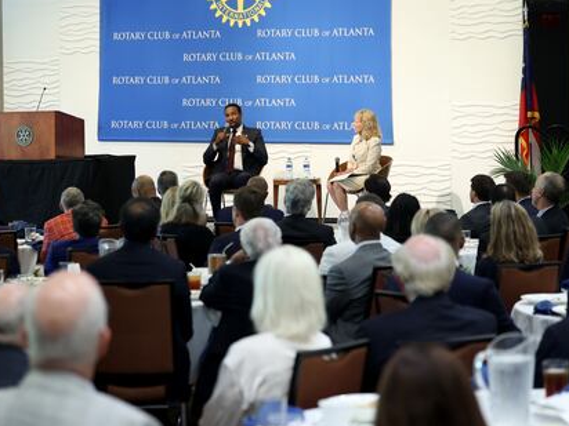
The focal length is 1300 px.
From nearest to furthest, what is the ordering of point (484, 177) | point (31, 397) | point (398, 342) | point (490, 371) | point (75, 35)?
point (31, 397), point (490, 371), point (398, 342), point (484, 177), point (75, 35)

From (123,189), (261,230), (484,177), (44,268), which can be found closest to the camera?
(261,230)

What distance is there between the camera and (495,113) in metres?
14.5

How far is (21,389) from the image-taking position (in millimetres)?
2781

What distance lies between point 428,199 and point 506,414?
11127 mm

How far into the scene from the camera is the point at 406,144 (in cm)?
1472

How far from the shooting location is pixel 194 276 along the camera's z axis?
716 cm

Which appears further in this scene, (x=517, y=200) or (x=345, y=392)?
(x=517, y=200)

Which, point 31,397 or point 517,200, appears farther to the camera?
point 517,200

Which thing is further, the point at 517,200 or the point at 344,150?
the point at 344,150

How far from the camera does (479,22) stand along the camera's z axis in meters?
14.5

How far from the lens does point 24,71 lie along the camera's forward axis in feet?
54.3

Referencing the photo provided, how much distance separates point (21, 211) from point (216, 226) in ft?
12.9

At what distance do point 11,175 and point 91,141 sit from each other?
329cm

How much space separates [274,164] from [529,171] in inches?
123

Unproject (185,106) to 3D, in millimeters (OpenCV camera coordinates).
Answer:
(-1202, -1295, 15836)

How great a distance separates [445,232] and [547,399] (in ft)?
7.46

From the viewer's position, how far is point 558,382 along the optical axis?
3.90m

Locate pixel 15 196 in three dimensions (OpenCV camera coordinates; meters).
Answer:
(-2.72, -0.17, 13.12)

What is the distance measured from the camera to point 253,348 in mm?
4086

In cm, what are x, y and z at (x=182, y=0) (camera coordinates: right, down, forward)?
(-123, -258, 1580)

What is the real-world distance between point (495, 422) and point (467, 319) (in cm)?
98

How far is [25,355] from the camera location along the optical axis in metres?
3.62
